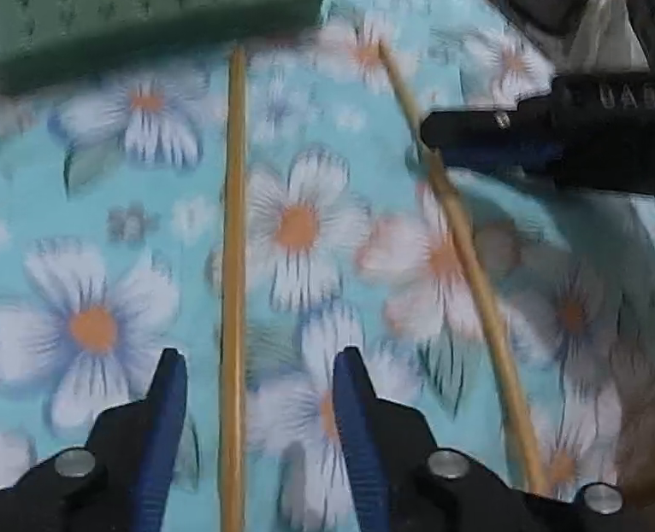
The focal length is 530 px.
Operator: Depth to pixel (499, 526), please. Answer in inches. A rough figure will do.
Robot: 3 inches
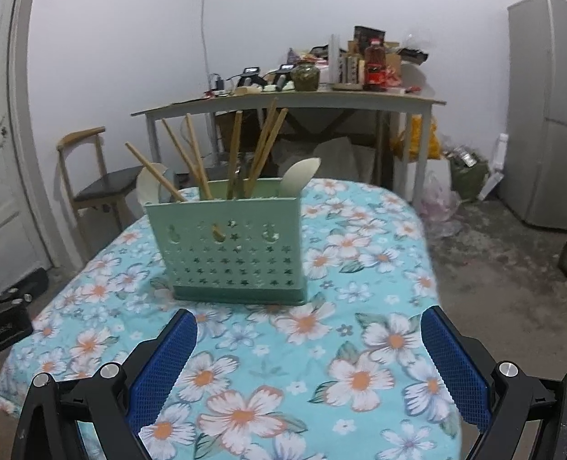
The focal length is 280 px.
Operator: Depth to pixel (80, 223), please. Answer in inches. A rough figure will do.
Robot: 45 inches
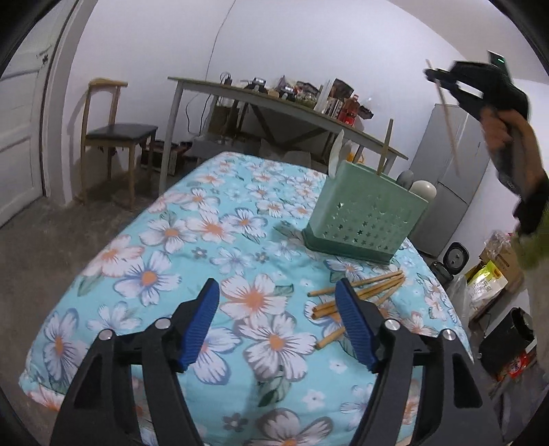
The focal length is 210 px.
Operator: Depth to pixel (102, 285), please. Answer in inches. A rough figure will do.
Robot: 6 inches
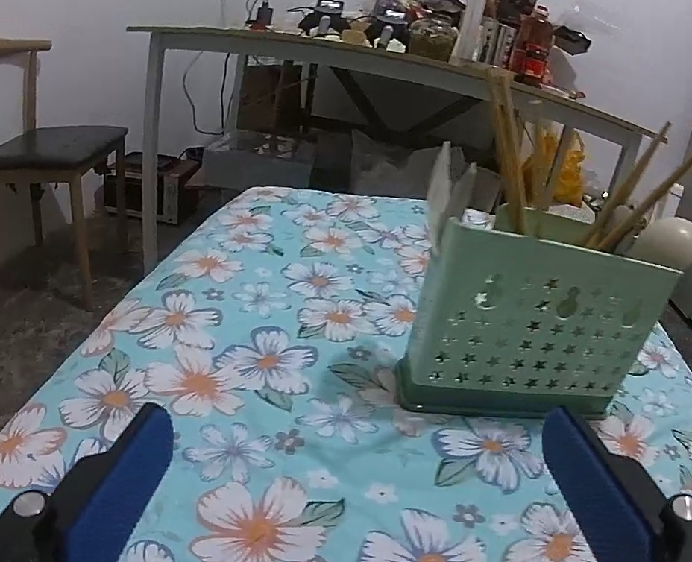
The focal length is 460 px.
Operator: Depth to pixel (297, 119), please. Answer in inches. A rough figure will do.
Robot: 74 inches
